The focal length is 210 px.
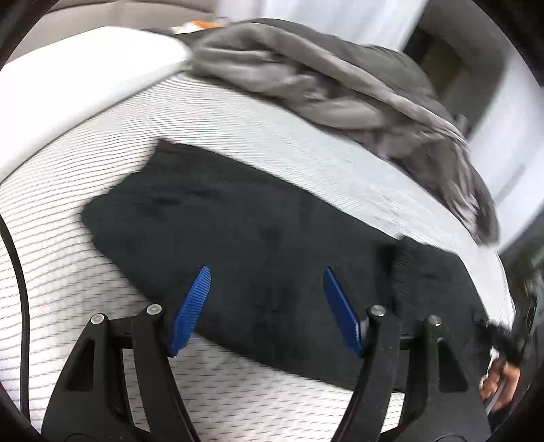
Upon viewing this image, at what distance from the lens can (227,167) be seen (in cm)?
28.9

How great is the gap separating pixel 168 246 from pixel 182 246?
1.5 cm

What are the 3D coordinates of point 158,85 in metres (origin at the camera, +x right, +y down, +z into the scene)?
(-0.284, -0.347, 0.424)

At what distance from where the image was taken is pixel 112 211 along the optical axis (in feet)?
0.606

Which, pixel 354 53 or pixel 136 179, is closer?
pixel 136 179

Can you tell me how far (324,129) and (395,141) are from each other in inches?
9.83

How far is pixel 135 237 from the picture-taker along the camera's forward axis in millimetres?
180

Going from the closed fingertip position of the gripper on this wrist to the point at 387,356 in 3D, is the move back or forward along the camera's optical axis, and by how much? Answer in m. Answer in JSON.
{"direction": "back", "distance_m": 0.082}

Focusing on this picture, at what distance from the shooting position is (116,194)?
20.1 centimetres

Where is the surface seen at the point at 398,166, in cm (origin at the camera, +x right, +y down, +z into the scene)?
(50.2, -19.4, 67.2)

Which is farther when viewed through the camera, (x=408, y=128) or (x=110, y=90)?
(x=408, y=128)

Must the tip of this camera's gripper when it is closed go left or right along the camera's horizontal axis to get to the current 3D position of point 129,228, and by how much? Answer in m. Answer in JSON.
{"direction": "left", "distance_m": 0.139}

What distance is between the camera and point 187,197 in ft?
0.778

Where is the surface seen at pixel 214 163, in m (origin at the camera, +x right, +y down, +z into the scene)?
(-0.072, -0.076, 0.286)

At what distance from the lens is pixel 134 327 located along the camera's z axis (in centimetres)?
6.1

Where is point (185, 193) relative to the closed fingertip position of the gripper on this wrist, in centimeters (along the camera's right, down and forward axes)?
(-9.6, -6.4, 10.9)

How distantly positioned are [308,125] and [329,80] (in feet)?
0.482

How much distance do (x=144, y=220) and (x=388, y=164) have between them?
739mm

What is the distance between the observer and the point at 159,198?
22.0cm

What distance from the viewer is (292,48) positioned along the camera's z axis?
0.401 m

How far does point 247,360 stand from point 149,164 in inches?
10.35

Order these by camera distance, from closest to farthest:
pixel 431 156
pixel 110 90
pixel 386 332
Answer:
pixel 386 332
pixel 110 90
pixel 431 156

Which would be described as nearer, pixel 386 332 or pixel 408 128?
pixel 386 332

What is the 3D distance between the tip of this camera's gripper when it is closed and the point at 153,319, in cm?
7.7

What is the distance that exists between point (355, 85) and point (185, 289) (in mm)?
572

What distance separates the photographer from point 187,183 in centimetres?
25.0

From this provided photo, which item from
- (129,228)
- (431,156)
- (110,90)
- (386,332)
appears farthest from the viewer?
(431,156)
